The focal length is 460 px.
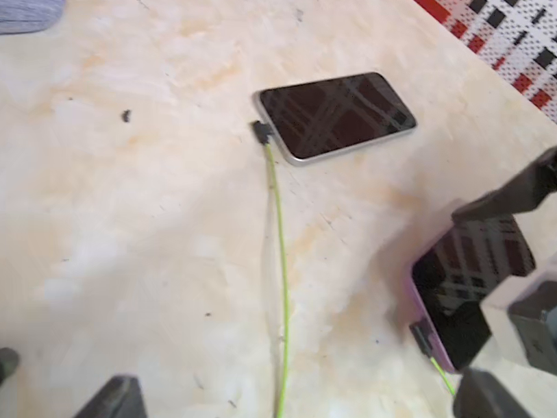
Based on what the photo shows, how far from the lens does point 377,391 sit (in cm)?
28.8

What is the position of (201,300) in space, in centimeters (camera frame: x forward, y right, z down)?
(27.7, -4.3, 4.7)

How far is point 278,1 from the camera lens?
1.498ft

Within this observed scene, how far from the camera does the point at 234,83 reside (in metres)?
0.374

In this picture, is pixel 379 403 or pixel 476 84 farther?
pixel 476 84

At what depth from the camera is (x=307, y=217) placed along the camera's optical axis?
331 millimetres

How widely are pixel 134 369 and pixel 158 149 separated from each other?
0.433 ft

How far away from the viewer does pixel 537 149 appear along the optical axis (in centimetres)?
48.7

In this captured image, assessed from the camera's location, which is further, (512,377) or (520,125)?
(520,125)

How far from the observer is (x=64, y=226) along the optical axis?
0.269m

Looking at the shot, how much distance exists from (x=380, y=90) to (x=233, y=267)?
0.743 feet

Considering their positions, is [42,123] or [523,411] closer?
[523,411]

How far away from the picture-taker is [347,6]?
1.641 ft

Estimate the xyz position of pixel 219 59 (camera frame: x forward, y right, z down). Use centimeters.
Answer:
(38.2, -5.0, -12.0)

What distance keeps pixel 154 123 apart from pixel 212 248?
0.317 ft

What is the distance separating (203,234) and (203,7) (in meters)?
0.221

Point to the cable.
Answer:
(282, 249)

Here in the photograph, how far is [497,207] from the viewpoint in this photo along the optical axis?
301mm
